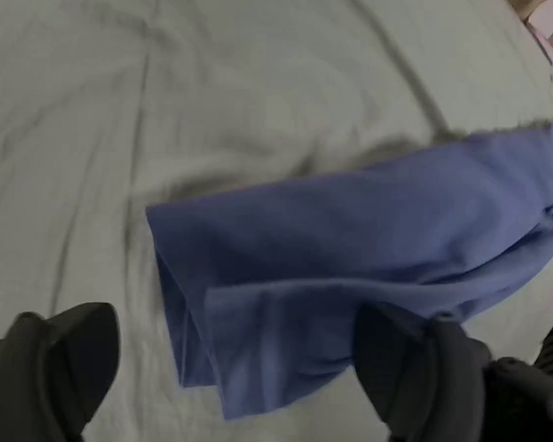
point (407, 141) to point (282, 75) dist (centimetres) = 10
3D dist point (126, 231) to point (427, 94) (centimetres) = 25
camera depth of point (282, 75) (centimetres) = 17
nearer to lens (point (126, 231) / point (407, 141)) = point (126, 231)
depth of point (338, 72) (centimetres) = 18
far object point (427, 94) vs point (26, 89) = point (427, 94)
distance from camera to point (207, 44) (centimetres) = 16
